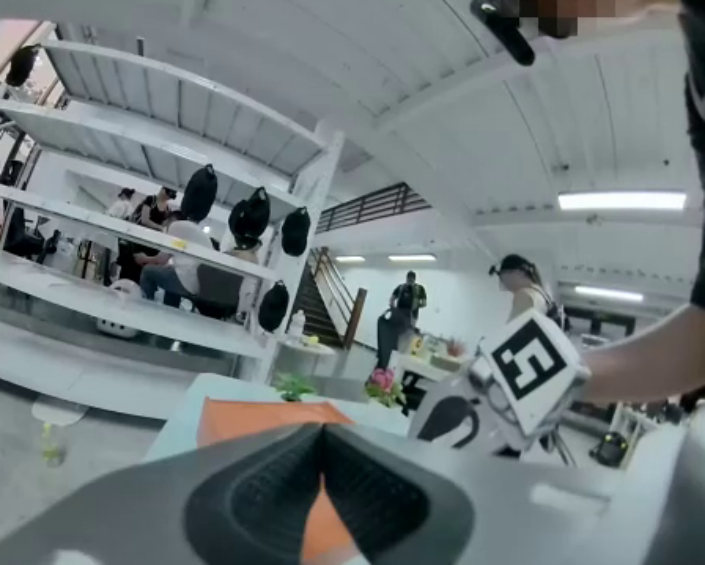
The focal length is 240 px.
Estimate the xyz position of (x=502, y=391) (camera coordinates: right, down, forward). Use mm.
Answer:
(135, 92, 184)

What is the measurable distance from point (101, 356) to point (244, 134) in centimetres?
178.4

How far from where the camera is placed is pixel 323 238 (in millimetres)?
6214

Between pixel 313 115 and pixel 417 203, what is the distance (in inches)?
119.38

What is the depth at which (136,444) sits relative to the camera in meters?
0.690

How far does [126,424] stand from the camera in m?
0.767

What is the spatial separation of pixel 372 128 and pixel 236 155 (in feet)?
4.504

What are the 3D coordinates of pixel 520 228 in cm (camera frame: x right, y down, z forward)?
(251.6, -82.5, 326.6)

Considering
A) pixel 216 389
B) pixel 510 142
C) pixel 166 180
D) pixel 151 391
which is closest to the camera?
pixel 216 389

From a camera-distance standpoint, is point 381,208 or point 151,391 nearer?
point 151,391

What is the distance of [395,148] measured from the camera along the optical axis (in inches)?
95.11

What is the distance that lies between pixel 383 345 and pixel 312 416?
64.43 inches

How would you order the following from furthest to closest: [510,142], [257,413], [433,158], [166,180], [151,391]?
[433,158], [510,142], [166,180], [151,391], [257,413]

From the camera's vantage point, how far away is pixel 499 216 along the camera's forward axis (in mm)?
3105

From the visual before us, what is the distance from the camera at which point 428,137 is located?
2.308 metres

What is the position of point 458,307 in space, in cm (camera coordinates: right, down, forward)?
(201.6, 45.1, 438.8)

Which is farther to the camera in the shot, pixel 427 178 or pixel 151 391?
pixel 427 178

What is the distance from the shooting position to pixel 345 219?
6127mm

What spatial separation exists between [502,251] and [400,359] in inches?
142.69

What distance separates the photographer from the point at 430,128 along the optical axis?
218.5cm

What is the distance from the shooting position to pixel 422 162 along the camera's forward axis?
104.61 inches

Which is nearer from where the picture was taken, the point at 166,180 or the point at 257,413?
the point at 257,413

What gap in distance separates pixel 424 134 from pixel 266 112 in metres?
1.792
